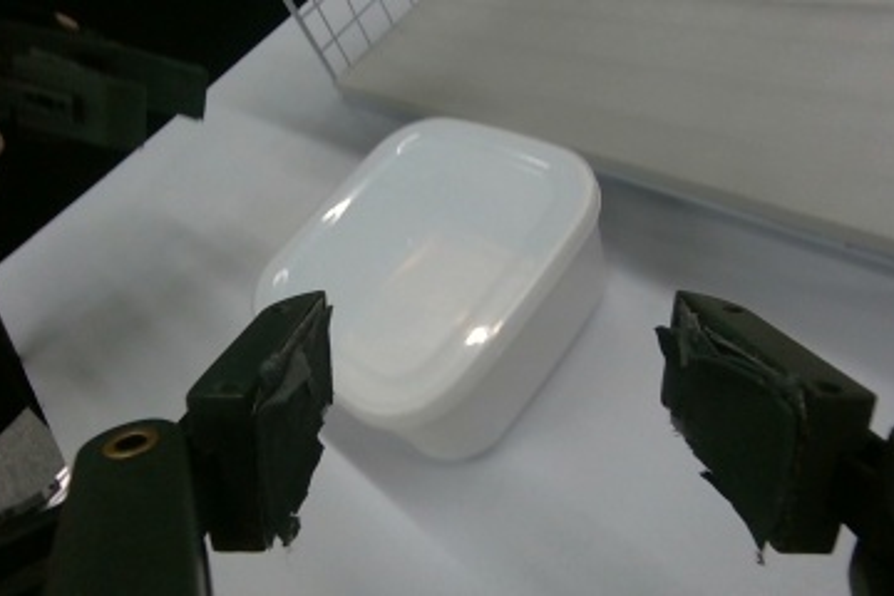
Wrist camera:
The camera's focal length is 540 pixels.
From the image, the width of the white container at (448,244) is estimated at 12.3 cm.
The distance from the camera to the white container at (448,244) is 20.0 cm.
